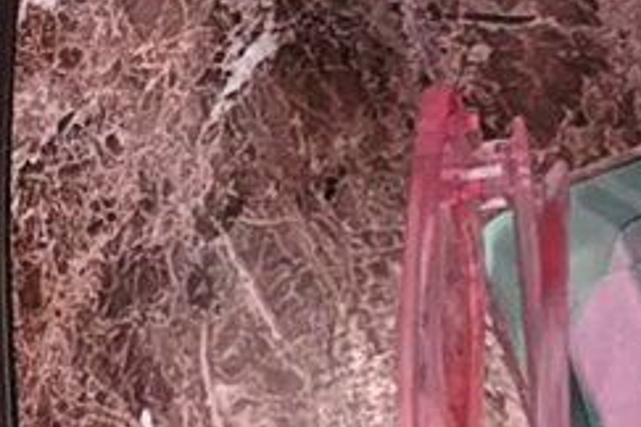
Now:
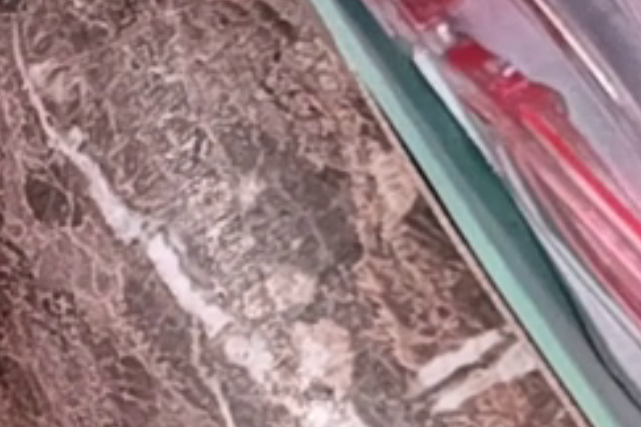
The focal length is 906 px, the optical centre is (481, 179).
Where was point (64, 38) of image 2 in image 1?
[256, 367]
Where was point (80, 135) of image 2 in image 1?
out of view
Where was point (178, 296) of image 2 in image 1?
out of view
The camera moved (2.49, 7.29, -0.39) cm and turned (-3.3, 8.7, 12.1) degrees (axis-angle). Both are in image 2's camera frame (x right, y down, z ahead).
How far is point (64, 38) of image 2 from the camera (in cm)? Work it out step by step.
Same point in image 1: (256, 367)
Lens distortion: too large to triangulate
Depth ≈ 18.4 cm
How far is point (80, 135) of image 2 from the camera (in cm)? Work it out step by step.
Same point in image 1: out of view, so can't triangulate
Depth ≈ 17.5 cm
